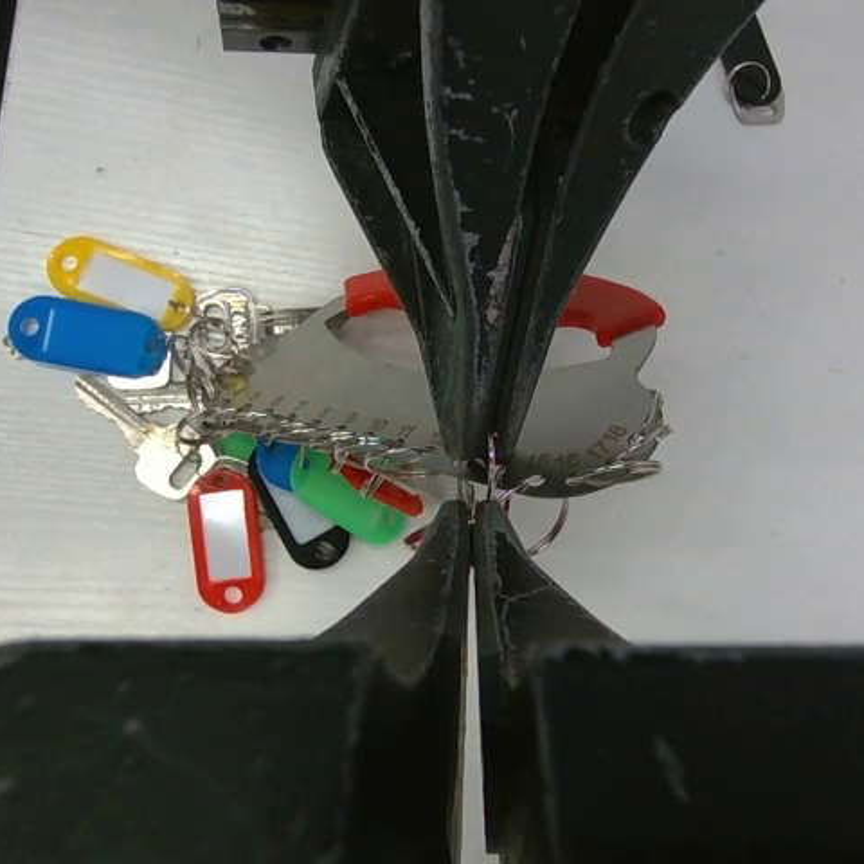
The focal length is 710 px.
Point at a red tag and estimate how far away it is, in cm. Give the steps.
Pixel: (220, 503)
Edge pixels: (218, 468), (235, 611)
Apparent size = √((235 - 218)² + (611 - 468)²) = 144 px
Real size ≈ 4.9 cm
Distance = focal length · real size / apparent size = 710 · 4.9 / 144 = 24.2 cm
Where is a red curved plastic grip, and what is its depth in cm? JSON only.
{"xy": [593, 314], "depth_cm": 18.6}
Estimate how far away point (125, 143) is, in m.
0.241
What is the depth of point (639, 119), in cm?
10.4
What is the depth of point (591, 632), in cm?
8.1
